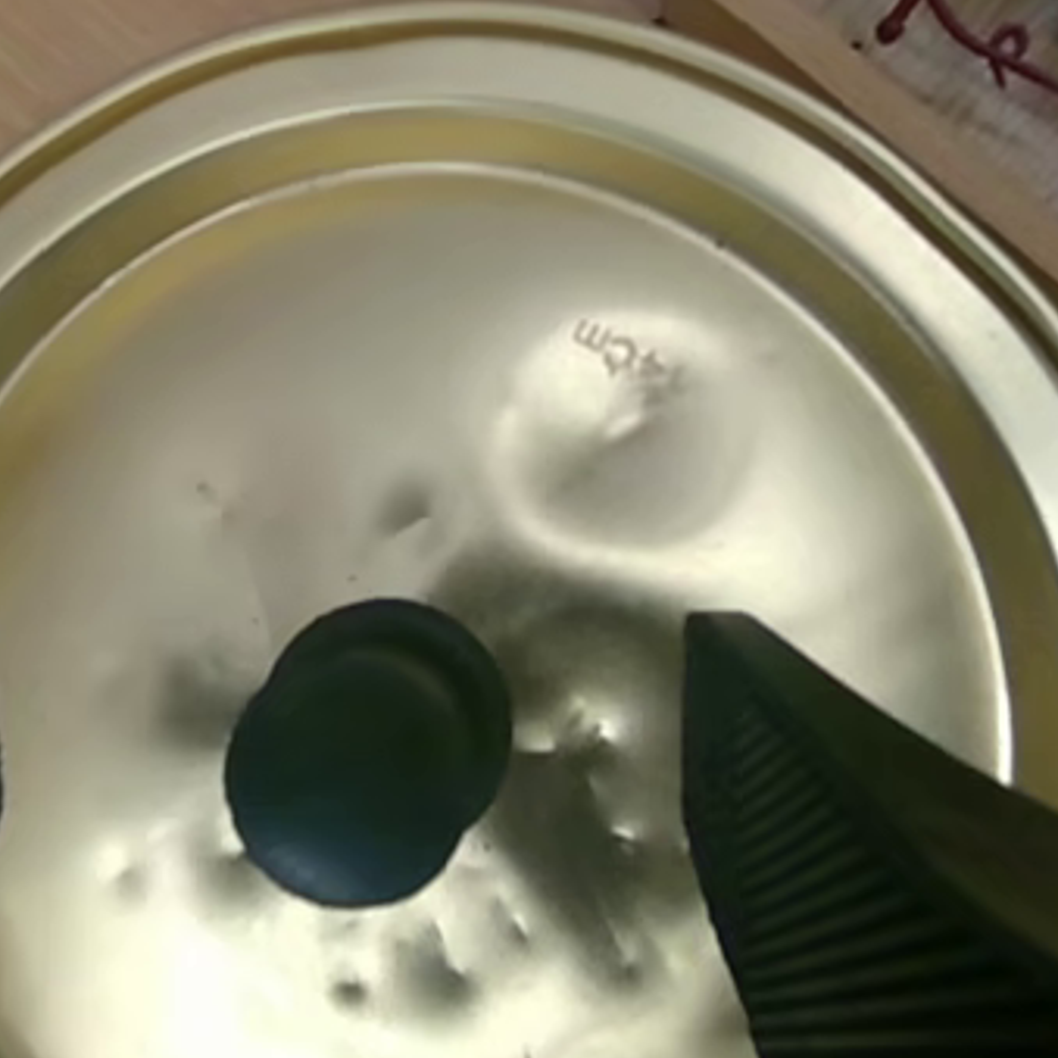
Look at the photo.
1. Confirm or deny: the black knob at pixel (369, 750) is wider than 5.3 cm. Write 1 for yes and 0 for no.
0
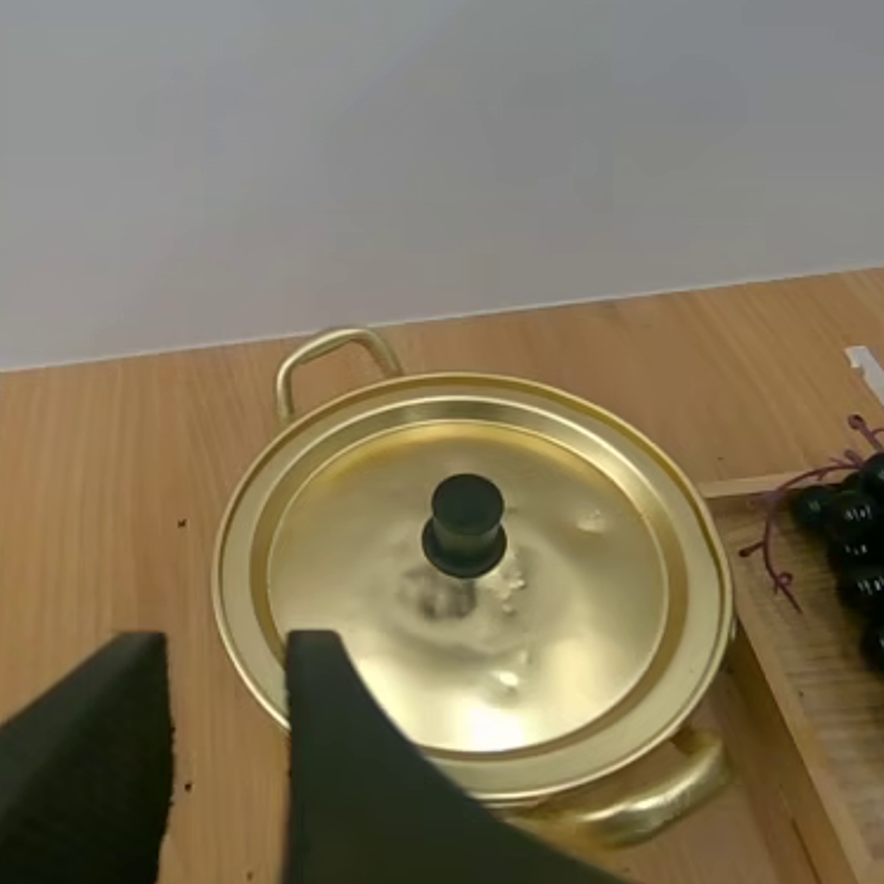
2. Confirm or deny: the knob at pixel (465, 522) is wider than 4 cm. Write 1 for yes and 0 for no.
0
